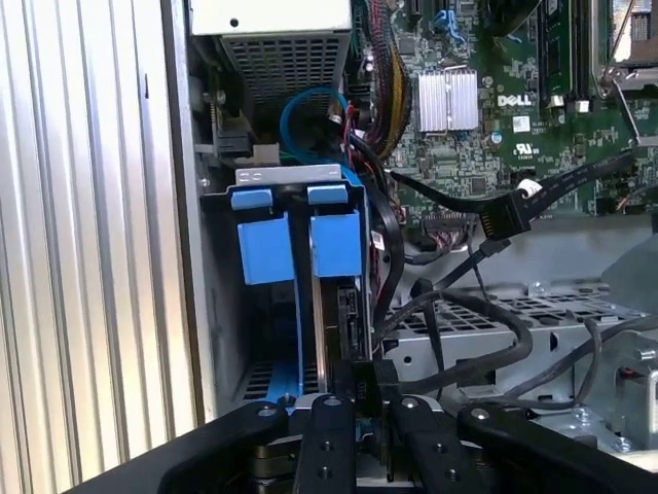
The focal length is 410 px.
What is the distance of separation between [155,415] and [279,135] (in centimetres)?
24.4

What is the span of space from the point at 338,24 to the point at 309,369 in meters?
0.16

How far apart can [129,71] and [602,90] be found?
365mm

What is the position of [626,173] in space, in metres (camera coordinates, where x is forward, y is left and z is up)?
(0.310, -0.229, 0.060)

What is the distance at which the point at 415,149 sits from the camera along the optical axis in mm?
305

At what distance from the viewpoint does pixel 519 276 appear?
33.0cm

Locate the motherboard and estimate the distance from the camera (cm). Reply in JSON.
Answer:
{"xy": [535, 103], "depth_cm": 30.7}

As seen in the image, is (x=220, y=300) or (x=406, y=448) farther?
(x=220, y=300)

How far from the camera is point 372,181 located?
0.23 metres

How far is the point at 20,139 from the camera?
1.007 feet

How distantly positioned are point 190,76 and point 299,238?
78mm

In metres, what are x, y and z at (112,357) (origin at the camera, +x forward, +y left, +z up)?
(0.322, 0.173, -0.085)

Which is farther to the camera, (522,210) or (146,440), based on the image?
(146,440)

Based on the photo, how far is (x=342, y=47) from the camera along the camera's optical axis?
0.565ft

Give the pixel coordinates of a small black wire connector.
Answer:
(369, 378)

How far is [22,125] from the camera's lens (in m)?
0.31

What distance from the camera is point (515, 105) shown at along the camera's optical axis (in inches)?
12.06

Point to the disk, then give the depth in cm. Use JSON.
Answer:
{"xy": [346, 310], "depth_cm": 18.0}

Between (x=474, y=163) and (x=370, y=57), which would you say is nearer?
(x=370, y=57)

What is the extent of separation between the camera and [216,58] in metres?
0.17
